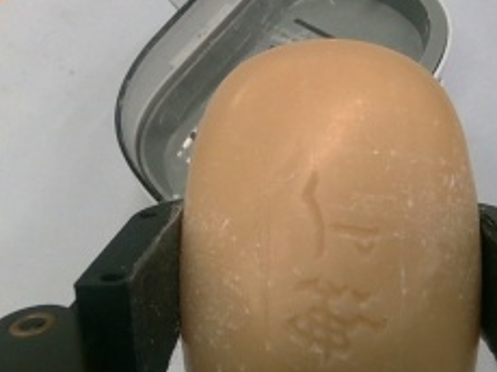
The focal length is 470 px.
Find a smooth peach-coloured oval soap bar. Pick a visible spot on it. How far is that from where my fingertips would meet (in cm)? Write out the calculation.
Where the fingertips would meet: at (316, 226), depth ≈ 10.8 cm
Smooth peach-coloured oval soap bar: at (331, 245), depth ≈ 7.8 cm
Ahead = object depth − fingertip depth = 7.8 − 10.8 = -3.0 cm
Right of the fingertips ≈ 0.1 cm
Down from the fingertips ≈ 0.4 cm
Distance = √(ahead² + right² + down²) = √((-3.0)² + 0.1² + 0.4²) = 3.0 cm
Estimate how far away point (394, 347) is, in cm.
7.9
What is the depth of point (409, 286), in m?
0.080
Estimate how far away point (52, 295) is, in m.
0.204
